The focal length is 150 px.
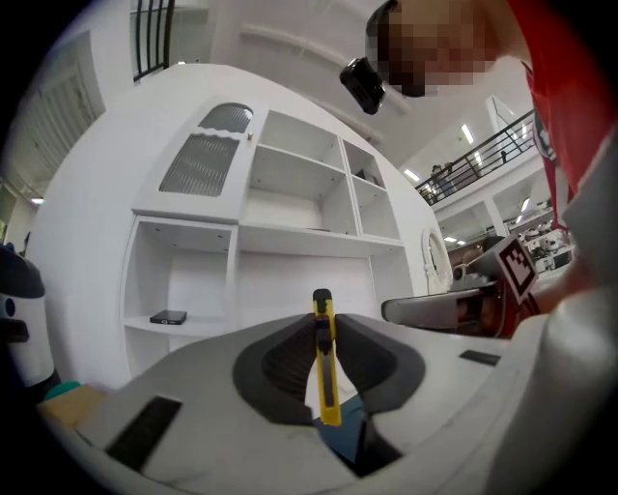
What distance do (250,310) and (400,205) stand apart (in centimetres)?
131.8

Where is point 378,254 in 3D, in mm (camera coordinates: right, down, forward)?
(325, 38, 699)

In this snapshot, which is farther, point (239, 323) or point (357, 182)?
point (357, 182)

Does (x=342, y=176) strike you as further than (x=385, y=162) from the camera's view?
No

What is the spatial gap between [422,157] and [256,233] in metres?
4.648

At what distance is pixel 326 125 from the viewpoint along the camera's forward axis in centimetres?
106.0

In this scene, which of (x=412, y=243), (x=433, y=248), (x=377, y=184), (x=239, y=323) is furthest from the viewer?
(x=433, y=248)

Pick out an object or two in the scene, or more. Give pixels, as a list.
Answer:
- yellow utility knife [326,372]

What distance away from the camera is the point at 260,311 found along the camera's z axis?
0.480 m

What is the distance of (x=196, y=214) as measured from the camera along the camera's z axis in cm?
27.0

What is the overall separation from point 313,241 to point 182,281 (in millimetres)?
462

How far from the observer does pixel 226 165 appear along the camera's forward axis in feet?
1.091

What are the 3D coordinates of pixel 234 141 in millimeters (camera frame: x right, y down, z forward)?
(-246, -328, 361)

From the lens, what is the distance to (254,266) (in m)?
0.514

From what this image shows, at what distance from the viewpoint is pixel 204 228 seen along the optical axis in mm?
288

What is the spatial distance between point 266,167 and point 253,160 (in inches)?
3.06

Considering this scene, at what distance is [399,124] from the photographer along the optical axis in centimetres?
277.5

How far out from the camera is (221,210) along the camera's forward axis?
300mm
